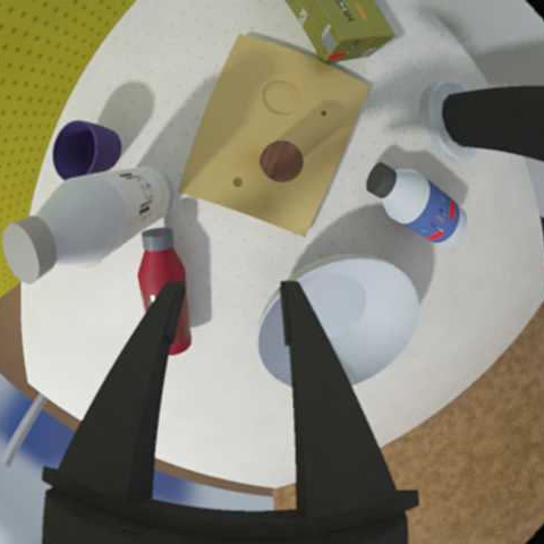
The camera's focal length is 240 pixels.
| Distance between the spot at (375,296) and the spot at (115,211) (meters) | 0.263 m |
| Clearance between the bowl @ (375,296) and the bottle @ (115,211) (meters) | 0.119 m |
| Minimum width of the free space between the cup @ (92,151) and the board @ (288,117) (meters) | 0.072 m |
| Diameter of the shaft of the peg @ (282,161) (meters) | 0.026 m |
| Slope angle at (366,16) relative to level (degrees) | 0 degrees |
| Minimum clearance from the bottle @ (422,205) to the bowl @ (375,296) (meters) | 0.039 m |
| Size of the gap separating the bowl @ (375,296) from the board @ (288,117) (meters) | 0.025 m |
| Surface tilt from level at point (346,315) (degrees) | 0 degrees |
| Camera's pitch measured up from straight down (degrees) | 26 degrees |
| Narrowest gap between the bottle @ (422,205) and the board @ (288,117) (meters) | 0.031 m |
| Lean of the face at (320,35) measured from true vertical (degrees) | 0 degrees |
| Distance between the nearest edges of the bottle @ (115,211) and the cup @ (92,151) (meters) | 0.016 m |
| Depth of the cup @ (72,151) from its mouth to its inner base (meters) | 0.048 m |
